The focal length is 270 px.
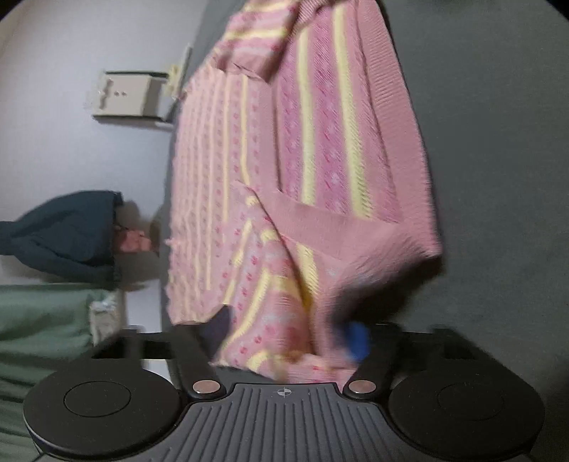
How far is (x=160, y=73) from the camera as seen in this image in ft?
4.627

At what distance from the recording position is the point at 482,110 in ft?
0.296

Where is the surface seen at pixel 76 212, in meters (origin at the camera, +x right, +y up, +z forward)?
(-1.091, 0.153, 1.065)

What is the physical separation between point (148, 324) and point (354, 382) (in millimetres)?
1146

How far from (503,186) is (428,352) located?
0.257 feet

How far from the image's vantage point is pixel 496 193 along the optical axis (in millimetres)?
89

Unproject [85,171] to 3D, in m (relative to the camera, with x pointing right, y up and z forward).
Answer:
(-1.294, 0.454, 1.318)

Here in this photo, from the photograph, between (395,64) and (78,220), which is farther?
(78,220)

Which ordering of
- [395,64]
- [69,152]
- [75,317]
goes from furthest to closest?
[69,152], [75,317], [395,64]

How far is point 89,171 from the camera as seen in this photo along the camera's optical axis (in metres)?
1.335

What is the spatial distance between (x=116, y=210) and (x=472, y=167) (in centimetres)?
183.7

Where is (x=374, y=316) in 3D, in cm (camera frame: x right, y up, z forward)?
(5.0, -4.2, 14.1)

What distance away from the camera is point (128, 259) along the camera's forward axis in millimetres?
1439

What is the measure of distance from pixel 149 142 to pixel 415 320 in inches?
73.78

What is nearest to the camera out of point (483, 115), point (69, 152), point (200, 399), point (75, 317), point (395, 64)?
point (200, 399)

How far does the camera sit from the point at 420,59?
0.374ft

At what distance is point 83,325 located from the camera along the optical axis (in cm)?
102.6

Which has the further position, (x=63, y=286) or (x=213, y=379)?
(x=63, y=286)

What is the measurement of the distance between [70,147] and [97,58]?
662 millimetres

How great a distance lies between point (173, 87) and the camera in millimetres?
1278

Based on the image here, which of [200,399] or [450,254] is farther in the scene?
[450,254]

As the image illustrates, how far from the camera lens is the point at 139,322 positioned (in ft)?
3.207

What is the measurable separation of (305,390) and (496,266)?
0.095 metres
